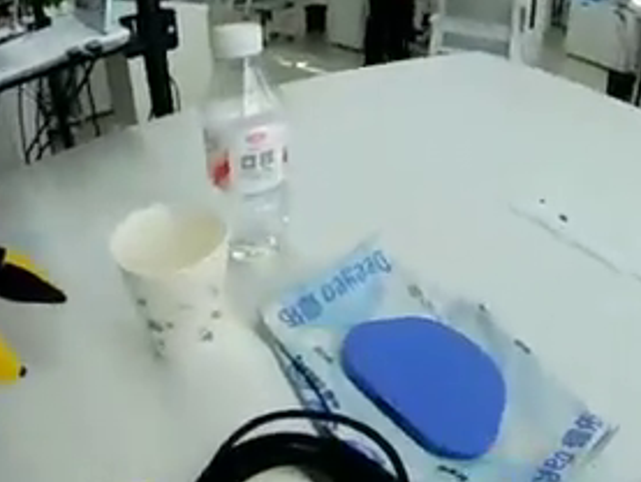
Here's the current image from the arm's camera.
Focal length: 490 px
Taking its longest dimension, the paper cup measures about 9.1 centimetres.
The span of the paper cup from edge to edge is 5.8 centimetres.
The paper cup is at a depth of 29.7 centimetres.
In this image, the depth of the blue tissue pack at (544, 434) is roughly 23.5 centimetres.
